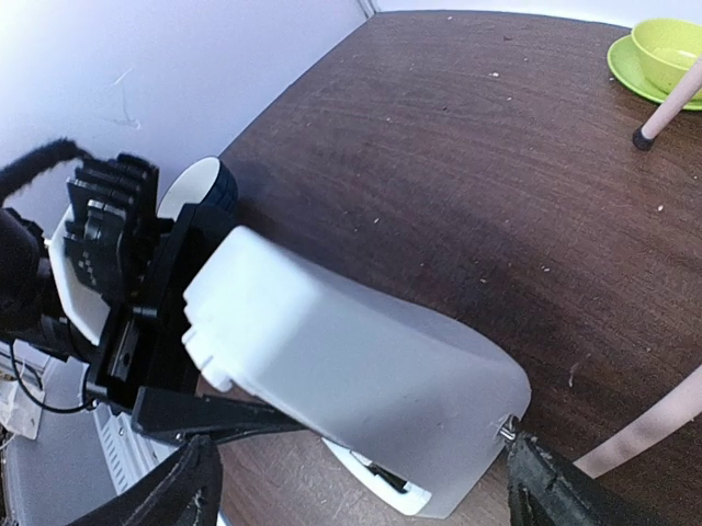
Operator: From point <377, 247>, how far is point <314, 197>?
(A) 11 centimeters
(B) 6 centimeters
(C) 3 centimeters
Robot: A
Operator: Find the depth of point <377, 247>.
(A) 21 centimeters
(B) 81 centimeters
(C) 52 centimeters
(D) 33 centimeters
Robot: D
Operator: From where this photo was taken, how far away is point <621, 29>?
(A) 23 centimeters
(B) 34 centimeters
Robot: B
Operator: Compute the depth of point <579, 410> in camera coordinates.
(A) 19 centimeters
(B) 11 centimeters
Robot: A
